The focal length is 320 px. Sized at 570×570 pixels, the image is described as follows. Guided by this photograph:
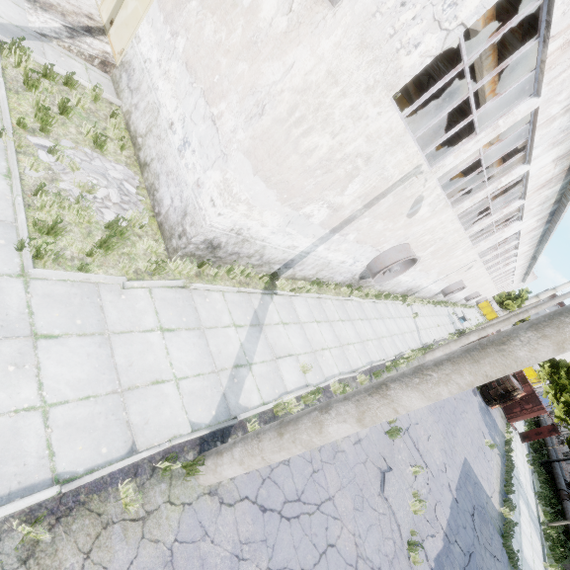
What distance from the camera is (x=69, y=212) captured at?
5961 millimetres

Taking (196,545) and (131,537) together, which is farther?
(196,545)

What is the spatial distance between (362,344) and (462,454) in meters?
8.14

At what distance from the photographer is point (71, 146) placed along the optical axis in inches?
274

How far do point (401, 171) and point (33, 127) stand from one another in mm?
7991

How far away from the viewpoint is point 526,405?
91.4 feet

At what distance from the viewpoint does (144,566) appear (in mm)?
3996

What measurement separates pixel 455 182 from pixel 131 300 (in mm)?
23401

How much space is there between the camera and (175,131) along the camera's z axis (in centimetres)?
747

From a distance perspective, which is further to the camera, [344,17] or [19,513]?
[344,17]

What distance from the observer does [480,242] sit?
1837cm

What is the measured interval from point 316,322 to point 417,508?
6.28 meters

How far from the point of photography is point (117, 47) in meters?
9.37

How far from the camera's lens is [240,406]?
21.5 feet

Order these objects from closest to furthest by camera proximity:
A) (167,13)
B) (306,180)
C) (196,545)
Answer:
(196,545), (306,180), (167,13)

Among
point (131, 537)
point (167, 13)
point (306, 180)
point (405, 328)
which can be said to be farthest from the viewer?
point (405, 328)

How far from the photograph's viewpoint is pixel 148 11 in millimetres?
8489

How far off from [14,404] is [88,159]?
5370mm

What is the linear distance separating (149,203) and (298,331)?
17.9 feet

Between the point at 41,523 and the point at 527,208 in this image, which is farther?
the point at 527,208

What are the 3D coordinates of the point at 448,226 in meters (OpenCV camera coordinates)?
(6.77, -2.38, 13.02)

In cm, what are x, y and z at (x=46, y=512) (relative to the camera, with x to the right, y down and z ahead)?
(-276, 265, 363)

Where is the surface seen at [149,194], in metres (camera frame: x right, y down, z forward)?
(-3.34, -2.23, 7.93)
